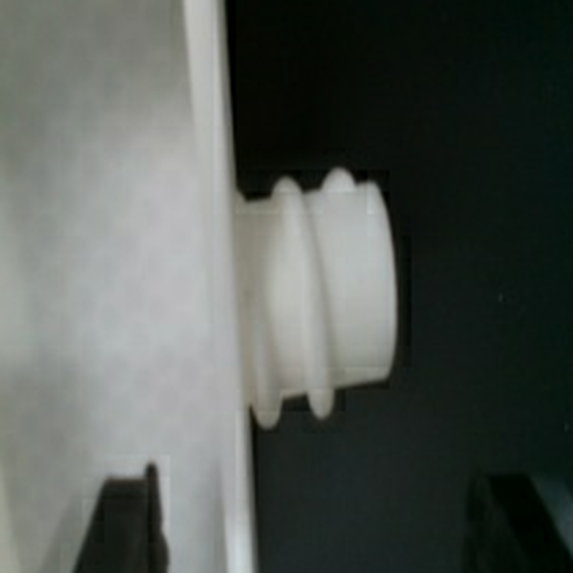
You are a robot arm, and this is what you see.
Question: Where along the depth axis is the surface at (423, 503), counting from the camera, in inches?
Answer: 5.0 in

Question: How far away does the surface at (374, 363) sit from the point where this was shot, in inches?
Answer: 3.0 in

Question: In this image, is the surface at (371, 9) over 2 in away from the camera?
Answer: yes

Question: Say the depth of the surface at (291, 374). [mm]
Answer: 74 mm

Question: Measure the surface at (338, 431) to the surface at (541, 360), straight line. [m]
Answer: 0.058 m

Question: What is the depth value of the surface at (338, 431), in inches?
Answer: 4.7 in

